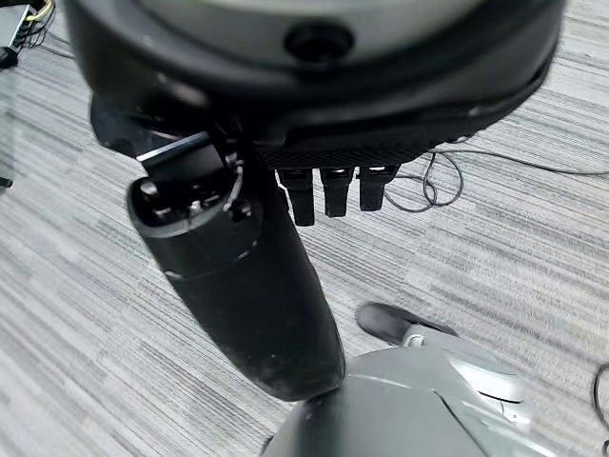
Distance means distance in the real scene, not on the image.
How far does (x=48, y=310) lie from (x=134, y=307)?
267 millimetres

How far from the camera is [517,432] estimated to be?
0.146m

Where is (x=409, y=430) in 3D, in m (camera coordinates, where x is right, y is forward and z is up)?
(0.044, 0.120, -0.081)

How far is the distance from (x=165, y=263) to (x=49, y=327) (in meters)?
0.968

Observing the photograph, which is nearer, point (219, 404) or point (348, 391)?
point (348, 391)

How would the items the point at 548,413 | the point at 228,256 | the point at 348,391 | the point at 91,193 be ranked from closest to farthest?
the point at 228,256, the point at 348,391, the point at 548,413, the point at 91,193

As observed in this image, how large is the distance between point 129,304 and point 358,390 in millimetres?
746

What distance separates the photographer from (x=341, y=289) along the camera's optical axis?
62.2 cm

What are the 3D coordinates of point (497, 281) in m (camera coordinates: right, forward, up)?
(0.384, 0.570, -0.087)

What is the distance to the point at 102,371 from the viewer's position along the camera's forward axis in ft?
2.300

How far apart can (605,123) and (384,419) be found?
82.4 centimetres

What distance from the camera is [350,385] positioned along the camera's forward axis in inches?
5.25

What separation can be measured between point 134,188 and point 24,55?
150.1cm

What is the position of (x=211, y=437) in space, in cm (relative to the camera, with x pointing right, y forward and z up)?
(-19.7, 61.3, -42.8)

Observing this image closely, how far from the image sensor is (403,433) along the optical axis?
0.116 metres

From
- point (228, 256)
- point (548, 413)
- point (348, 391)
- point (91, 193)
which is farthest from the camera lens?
point (91, 193)

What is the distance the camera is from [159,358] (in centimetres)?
67.6

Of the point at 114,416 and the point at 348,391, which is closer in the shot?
the point at 348,391

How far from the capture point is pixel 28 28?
98.6 cm

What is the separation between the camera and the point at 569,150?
1.953ft

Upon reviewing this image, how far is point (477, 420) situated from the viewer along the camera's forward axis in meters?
0.149

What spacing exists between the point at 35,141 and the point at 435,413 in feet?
4.033

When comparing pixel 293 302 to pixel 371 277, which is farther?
pixel 371 277
